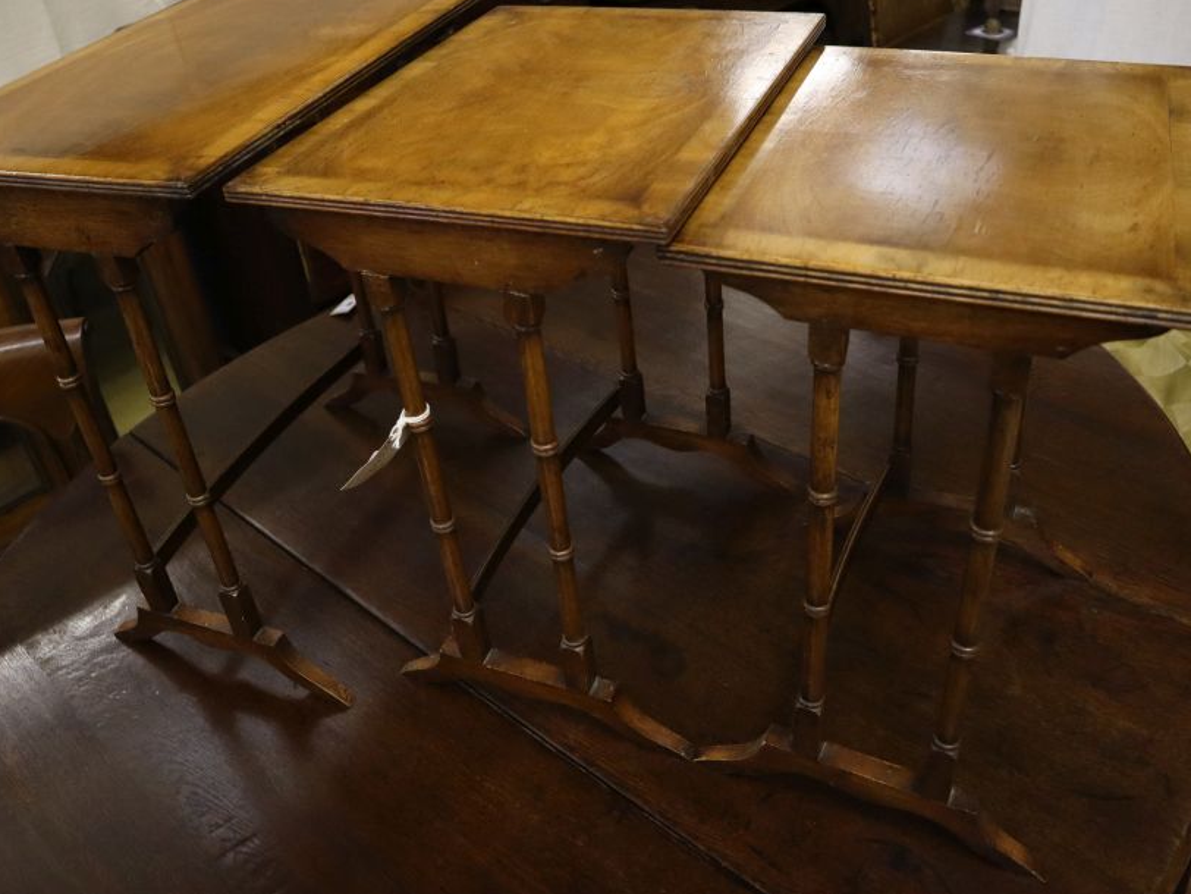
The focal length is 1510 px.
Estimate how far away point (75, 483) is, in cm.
185.1
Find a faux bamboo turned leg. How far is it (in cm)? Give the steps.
Location: (977, 568)
Opposite edges: (937, 797), (1017, 357)
Size in the image = √((1017 - 937)² + (797 - 357)²) = 447 px
Actual size ≈ 35.3 cm
Distance from the camera = focal length · actual size / size in the image = 1510 · 35.3 / 447 = 119.2 cm
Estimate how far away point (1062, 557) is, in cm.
151.4
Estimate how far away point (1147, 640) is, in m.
1.422
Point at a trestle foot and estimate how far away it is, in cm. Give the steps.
Location: (549, 692)
Opposite edges: (405, 665), (693, 747)
Size in the image = √((693 - 405)² + (747 - 665)²) = 299 px
Actual size ≈ 28.9 cm
Distance from the camera = focal length · actual size / size in the image = 1510 · 28.9 / 299 = 145.9 cm
